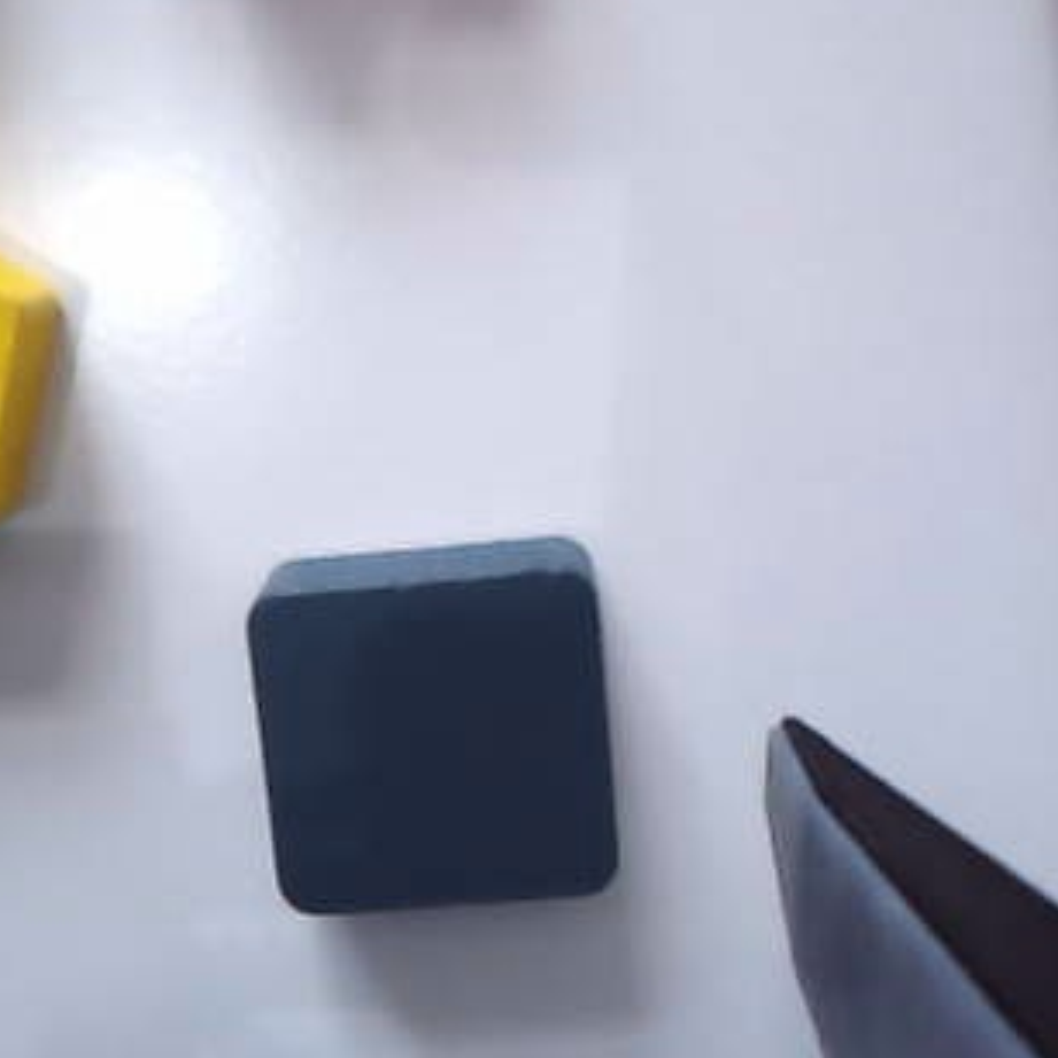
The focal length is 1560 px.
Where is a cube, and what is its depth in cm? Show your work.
Position in the image: (429, 680)
Opposite edges: (417, 554), (447, 904)
Size in pixels = √((447 - 417)² + (904 - 554)²) = 351 px
Real size ≈ 3.1 cm
Distance = focal length × real size / size in pixels = 1560 × 3.1 / 351 = 13.8 cm
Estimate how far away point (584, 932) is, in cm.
15.2
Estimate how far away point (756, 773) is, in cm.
14.6
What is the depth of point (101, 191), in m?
0.14
